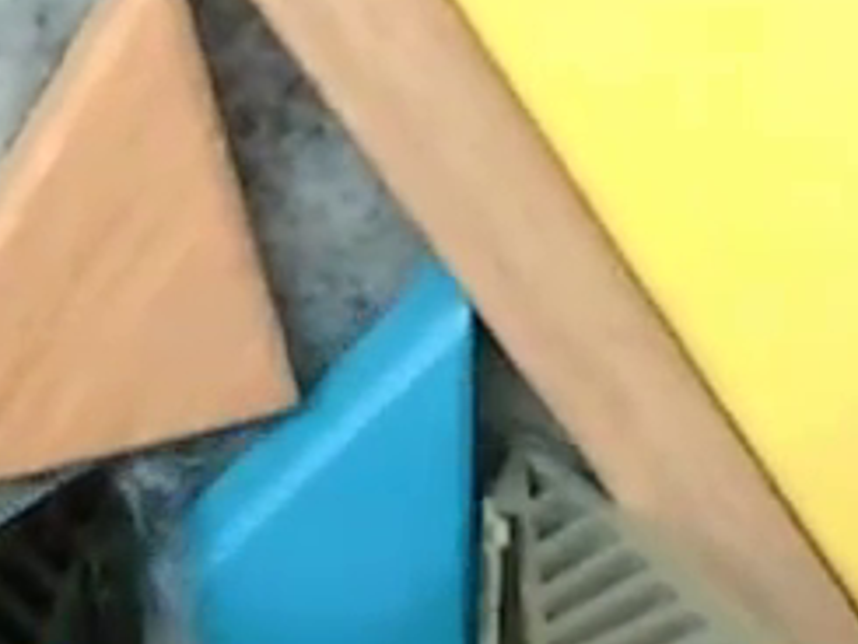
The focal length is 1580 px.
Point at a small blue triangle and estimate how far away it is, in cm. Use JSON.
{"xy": [337, 554], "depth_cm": 11.1}
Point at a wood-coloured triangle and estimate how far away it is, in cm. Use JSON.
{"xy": [89, 295], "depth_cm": 10.1}
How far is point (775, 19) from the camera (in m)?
0.092
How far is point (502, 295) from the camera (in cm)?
10.1
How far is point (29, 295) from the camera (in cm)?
10.1
